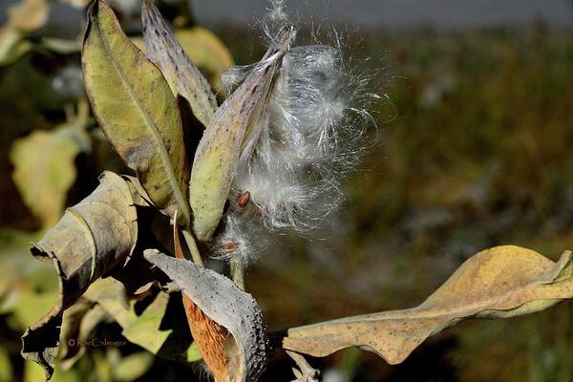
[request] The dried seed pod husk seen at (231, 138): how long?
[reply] 9.2 cm
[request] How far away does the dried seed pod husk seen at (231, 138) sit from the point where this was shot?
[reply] 44.3 cm
